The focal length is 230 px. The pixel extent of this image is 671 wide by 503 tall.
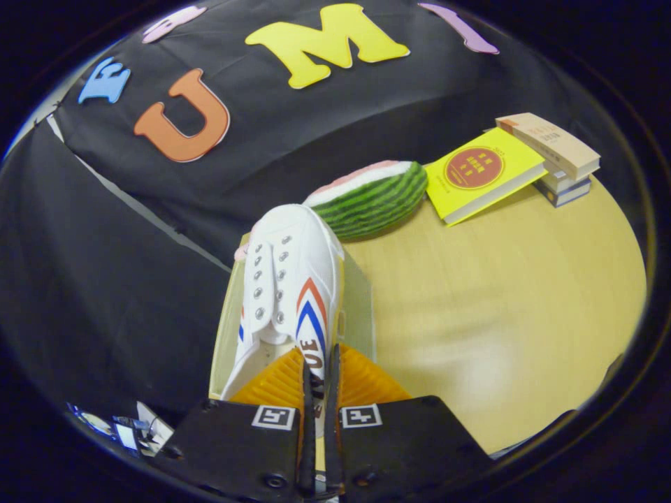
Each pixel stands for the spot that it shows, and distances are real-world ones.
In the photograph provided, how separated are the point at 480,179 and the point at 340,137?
15.24 inches

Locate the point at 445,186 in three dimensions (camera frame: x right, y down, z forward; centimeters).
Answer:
(23.6, -15.8, 41.8)

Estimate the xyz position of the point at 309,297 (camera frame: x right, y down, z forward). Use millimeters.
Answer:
(-16, 33, 140)

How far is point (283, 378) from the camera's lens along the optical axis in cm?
9.5

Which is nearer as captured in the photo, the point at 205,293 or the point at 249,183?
the point at 249,183

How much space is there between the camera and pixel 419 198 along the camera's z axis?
43.9cm

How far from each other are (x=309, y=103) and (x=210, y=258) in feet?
2.783

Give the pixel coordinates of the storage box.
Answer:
[361,307]

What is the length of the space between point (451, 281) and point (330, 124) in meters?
0.521

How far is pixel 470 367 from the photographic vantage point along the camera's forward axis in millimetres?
240

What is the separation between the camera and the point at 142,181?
58.4 cm

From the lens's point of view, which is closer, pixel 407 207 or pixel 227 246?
pixel 407 207

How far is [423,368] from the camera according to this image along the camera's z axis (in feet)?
0.908

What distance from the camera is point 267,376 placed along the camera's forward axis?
9.4 cm

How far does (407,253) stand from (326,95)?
49.1cm

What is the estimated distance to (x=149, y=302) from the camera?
1.933ft

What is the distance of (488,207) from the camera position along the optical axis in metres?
0.391

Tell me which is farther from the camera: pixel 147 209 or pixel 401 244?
pixel 147 209
